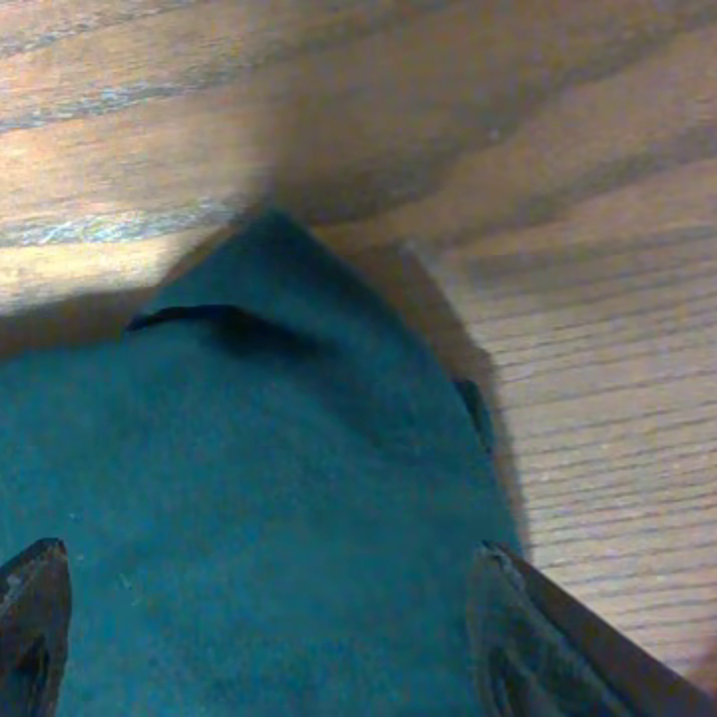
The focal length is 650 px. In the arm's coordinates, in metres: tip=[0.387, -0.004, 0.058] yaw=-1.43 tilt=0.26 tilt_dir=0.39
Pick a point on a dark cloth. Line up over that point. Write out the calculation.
Dark cloth: at (245, 449)
Where the gripper would land: (287, 456)
Offset right in the image ~ -0.010 m
Offset up in the image ~ 0.001 m
Image right, in the arm's axes = (cos(yaw), sin(yaw)) = (cos(-1.43), sin(-1.43)) = (0.140, -0.990)
Image up, in the arm's axes = (-sin(yaw), cos(yaw)) = (0.990, 0.140)
Move = offset right * image right + offset up * image up = -0.010 * (0.140, -0.990) + 0.001 * (0.990, 0.140) = (0.000, 0.010) m
Target = tip + move = (0.387, -0.004) + (0.000, 0.010) = (0.387, 0.006) m
Distance to move = sqrt(0.000**2 + 0.010**2) = 0.010 m
Lined up before the move (within 0.02 m)? 0.010 < 0.02, so yes
